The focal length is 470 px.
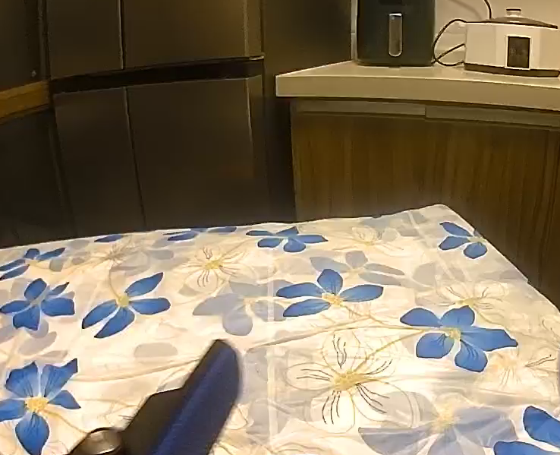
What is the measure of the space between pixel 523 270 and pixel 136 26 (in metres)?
1.084

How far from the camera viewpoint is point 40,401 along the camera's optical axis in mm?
325

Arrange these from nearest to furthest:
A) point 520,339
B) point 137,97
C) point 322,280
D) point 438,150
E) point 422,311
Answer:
point 520,339
point 422,311
point 322,280
point 438,150
point 137,97

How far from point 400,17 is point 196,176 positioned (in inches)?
26.42

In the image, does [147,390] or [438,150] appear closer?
[147,390]

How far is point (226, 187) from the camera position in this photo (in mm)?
1078

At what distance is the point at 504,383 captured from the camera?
31.0 cm

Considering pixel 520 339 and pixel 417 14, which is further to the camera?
pixel 417 14

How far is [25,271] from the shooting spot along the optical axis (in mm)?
546

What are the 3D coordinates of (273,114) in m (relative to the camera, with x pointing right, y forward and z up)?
(-0.021, 1.066, 0.259)

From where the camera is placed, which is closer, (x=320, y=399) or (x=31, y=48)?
(x=320, y=399)

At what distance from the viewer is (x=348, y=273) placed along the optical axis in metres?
0.493

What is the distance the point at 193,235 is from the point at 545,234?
762 millimetres

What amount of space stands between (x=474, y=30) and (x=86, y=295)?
1.083 metres

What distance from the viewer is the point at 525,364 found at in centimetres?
32.4

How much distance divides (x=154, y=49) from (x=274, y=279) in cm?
76.5

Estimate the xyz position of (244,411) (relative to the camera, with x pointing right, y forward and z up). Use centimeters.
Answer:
(-3.0, 31.5, -12.8)

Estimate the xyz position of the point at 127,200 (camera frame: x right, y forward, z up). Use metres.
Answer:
(-0.419, 1.233, 0.072)

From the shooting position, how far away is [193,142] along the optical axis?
1.068m

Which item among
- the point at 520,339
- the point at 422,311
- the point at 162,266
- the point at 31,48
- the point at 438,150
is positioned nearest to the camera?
the point at 520,339

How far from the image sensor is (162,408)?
94 mm

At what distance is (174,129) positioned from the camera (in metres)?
1.076

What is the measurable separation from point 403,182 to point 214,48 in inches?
20.29
